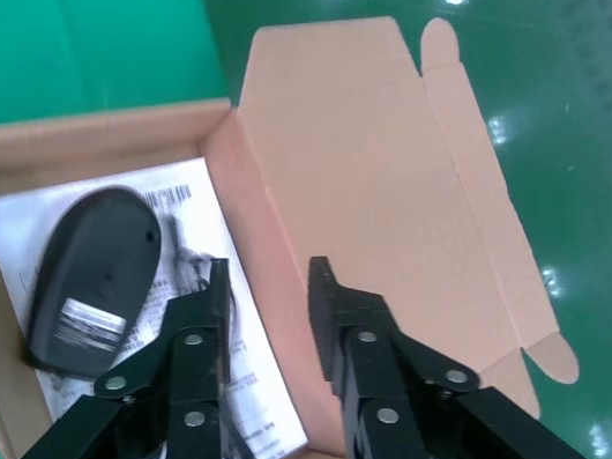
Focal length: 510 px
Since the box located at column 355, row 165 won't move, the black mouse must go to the right in the image to meet it.
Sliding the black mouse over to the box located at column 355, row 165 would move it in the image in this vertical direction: up.
